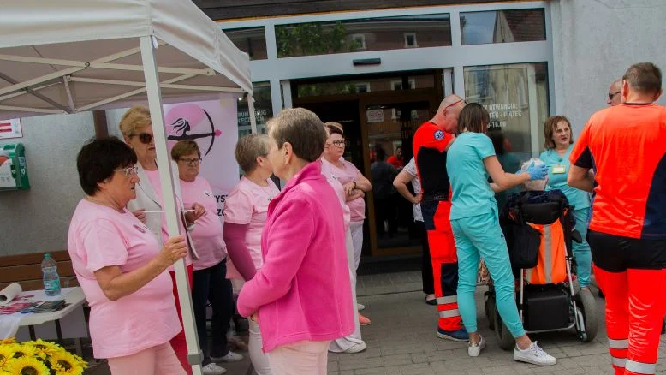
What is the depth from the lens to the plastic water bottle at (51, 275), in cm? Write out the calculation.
Opposite edges: (48, 253), (53, 297)
True size parallel to the image plane ≈ 31.5 cm
Size in pixels = √((53 - 48)² + (297 - 253)²) = 44 px
Focal length ≈ 660 px
Depth = focal length × true size / size in pixels = 660 × 31.5 / 44 = 472.5 cm
